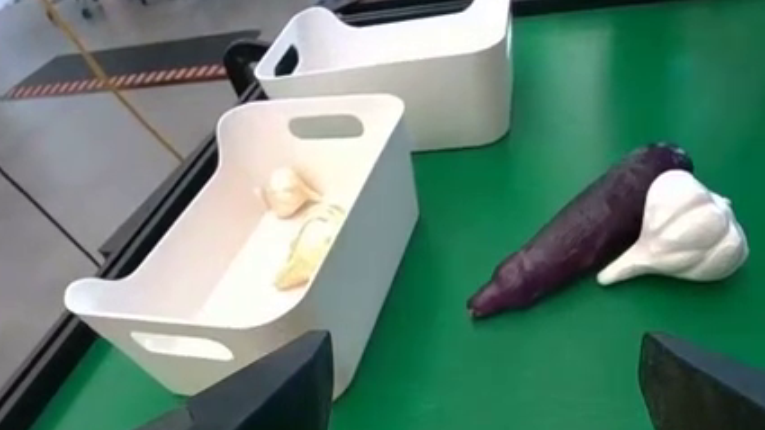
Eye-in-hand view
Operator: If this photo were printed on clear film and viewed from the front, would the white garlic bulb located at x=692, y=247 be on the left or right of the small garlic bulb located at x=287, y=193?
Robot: right
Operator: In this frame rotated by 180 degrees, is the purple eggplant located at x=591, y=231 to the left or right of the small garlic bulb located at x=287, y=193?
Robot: left
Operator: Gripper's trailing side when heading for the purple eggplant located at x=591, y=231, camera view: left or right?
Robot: left
